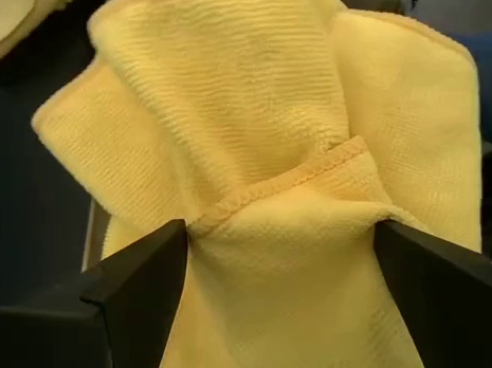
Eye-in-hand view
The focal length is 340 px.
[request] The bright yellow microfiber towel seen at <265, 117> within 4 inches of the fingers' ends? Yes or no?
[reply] yes
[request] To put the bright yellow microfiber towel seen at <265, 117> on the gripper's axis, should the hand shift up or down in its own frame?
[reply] up
